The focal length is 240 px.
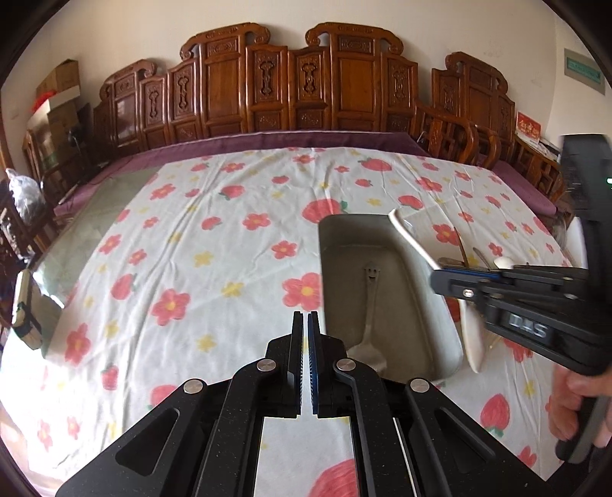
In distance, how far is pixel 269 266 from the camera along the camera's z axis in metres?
0.30

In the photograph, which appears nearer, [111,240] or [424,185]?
[111,240]

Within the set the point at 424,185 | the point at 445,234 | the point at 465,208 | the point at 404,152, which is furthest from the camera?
the point at 404,152

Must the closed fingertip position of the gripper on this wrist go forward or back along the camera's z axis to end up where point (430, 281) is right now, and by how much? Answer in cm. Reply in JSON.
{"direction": "forward", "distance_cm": 3.3}

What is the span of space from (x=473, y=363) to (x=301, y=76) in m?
1.30

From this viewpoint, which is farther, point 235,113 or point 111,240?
point 235,113

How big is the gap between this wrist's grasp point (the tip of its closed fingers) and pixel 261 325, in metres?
0.13

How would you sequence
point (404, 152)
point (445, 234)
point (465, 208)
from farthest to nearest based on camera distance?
point (404, 152)
point (465, 208)
point (445, 234)

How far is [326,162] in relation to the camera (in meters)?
0.52

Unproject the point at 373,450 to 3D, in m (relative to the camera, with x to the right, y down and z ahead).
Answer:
(0.017, 0.048, 0.043)

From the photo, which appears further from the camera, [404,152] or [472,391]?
[404,152]

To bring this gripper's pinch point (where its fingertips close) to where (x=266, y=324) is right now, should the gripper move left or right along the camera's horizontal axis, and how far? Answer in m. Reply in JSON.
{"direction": "left", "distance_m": 0.042}

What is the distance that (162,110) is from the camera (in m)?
0.98

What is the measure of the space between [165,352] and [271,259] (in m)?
0.18

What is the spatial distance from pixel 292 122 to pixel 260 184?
0.84 meters

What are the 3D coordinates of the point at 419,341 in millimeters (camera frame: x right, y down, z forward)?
(125, 89, 226)

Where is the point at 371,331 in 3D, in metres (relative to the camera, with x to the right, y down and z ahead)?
(0.071, 0.076, 0.237)

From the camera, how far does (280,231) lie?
13.81 inches

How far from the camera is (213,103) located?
100.0 cm

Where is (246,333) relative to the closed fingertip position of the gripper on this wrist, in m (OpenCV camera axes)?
(-0.063, 0.044, 0.107)

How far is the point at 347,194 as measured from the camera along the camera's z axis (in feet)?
1.39

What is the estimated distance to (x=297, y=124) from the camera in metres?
1.09

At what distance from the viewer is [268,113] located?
41.18 inches

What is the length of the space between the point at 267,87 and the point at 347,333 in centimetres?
123.8

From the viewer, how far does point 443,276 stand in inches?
5.99

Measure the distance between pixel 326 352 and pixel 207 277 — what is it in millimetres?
240

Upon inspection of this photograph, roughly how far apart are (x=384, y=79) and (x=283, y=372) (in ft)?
4.48
